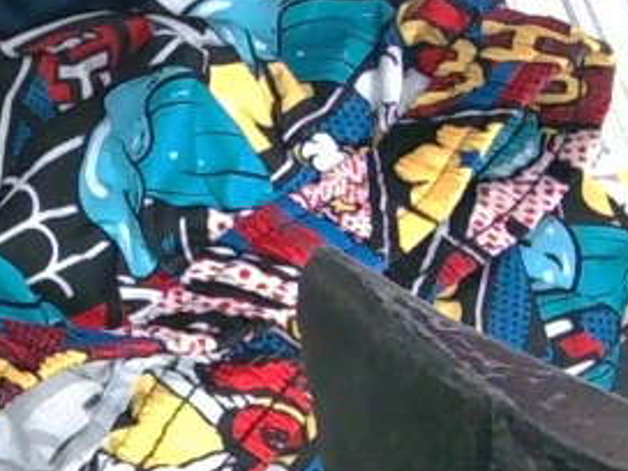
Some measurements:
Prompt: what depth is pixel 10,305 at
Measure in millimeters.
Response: Depth: 281 mm.

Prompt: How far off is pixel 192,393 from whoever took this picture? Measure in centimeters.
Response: It's 30.6 cm away.

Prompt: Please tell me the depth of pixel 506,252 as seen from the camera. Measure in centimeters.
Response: Maybe 42.1 cm.

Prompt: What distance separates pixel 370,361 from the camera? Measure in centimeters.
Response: Roughly 11.9 cm.

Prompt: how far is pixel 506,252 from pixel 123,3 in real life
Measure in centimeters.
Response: Approximately 18.1 cm.

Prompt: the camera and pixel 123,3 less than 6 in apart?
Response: no

